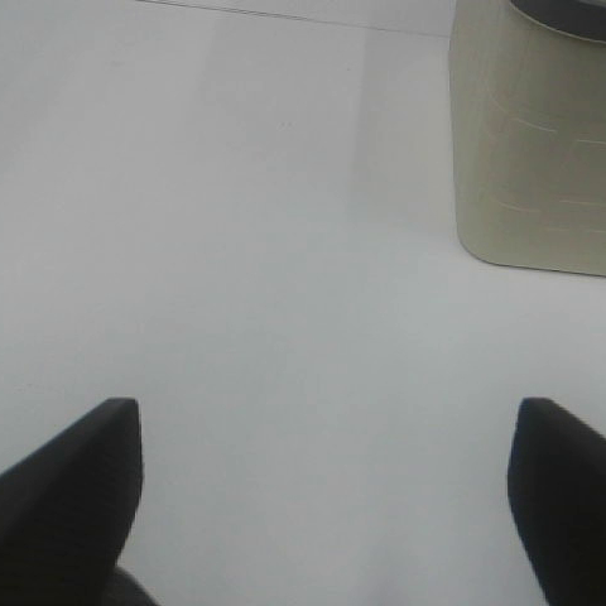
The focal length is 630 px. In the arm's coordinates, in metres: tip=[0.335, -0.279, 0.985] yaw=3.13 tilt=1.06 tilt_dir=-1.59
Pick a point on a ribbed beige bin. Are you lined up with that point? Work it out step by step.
Ribbed beige bin: at (592, 152)
Where the gripper would land if lowered vertically: below the picture
Offset right in the picture ≈ 0.165 m
Offset up in the picture ≈ 0.247 m
Picture right, in the arm's axes = (cos(yaw), sin(yaw)) = (cos(3.13), sin(3.13)) = (-1.000, 0.012)
Picture up, in the arm's axes = (-sin(yaw), cos(yaw)) = (-0.012, -1.000)
Move = offset right × picture right + offset up × picture up = 0.165 × (-1.000, 0.012) + 0.247 × (-0.012, -1.000) = (-0.168, -0.245) m
Target = tip + move = (0.335, -0.279) + (-0.168, -0.245) = (0.167, -0.524) m
Distance to move = √((-0.168)² + (-0.245)²) = 0.297 m
Lined up (within 0.02 m)? 0.297 ≥ 0.02, so no
